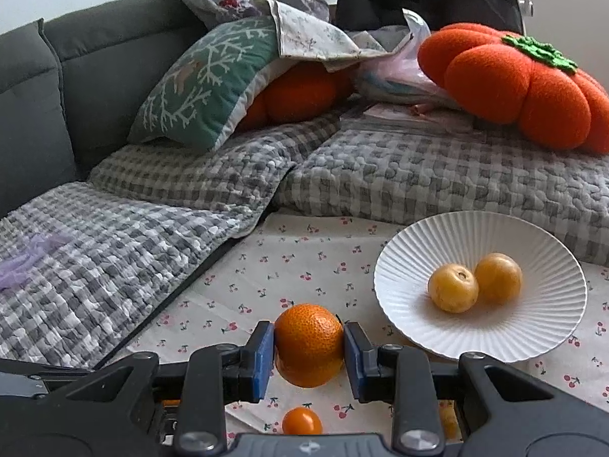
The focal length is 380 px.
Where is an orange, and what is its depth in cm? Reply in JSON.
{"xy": [309, 339], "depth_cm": 13.4}
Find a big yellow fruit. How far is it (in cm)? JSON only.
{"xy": [452, 287], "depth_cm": 32.0}
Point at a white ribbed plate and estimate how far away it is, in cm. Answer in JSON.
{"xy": [519, 330], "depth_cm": 28.7}
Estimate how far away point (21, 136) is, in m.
0.615
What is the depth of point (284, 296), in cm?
41.1
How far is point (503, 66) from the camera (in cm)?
42.0
